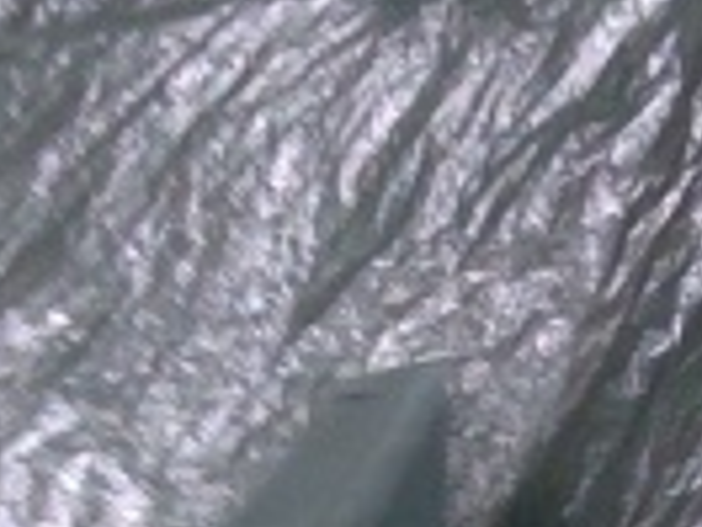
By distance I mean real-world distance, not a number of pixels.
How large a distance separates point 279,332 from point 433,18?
4.1 cm

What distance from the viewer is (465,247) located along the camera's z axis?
0.360 ft

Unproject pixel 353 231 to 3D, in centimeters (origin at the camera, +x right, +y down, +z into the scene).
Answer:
(0.1, -0.3, 11.5)

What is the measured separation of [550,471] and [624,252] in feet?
0.07

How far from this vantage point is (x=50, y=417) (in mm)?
110

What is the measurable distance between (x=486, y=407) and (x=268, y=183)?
3.5 cm

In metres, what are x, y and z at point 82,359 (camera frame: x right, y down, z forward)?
(-0.023, 0.009, 0.113)

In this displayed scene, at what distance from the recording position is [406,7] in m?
0.13

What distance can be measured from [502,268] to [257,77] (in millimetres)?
37

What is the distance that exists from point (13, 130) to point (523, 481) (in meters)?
0.07

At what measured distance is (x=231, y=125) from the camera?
126mm

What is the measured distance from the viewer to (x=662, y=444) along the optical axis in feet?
0.31

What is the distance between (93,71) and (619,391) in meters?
0.07

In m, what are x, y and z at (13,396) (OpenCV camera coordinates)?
(-0.029, 0.012, 0.112)

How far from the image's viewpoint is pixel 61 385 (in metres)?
0.11

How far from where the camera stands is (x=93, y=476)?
4.18 inches

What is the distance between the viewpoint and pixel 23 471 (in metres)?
0.11

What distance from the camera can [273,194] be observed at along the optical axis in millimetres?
119
